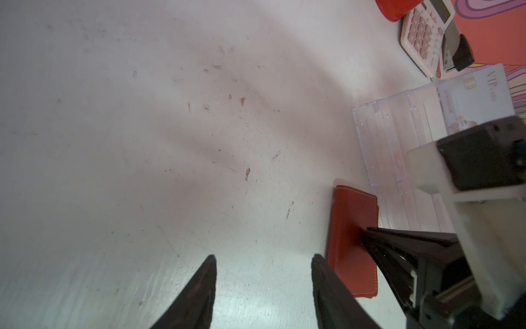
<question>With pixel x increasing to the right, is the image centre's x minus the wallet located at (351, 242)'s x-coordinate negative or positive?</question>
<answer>negative</answer>
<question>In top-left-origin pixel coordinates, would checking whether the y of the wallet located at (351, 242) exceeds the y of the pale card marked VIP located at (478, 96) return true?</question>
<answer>yes</answer>
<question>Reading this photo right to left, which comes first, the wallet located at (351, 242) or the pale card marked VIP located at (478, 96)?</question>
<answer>the pale card marked VIP</answer>
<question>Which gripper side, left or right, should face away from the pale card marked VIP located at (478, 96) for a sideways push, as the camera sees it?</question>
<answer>left</answer>
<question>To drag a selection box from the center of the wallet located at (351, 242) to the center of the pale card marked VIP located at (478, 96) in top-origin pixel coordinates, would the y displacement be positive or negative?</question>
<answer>negative</answer>
